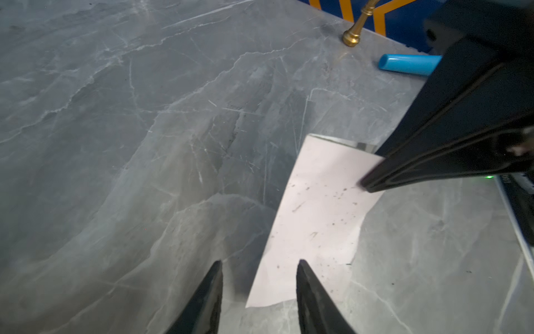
- Lateral offset direction of the light-blue tube relative to the TCP: left or right?
= right
- 42 cm forward along the gripper axis — would that still leave it short of the light-blue tube? (Y/N)
= N
